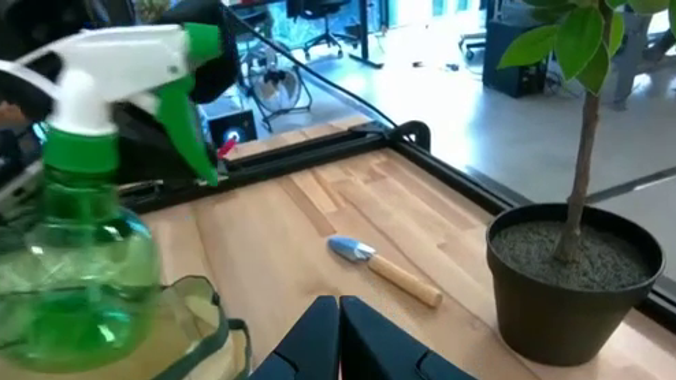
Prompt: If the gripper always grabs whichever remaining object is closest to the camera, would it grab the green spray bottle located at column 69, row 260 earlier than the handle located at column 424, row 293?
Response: yes

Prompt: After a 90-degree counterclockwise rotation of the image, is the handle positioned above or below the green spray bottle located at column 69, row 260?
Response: above

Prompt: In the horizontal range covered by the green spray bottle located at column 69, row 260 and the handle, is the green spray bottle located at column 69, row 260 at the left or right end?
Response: left

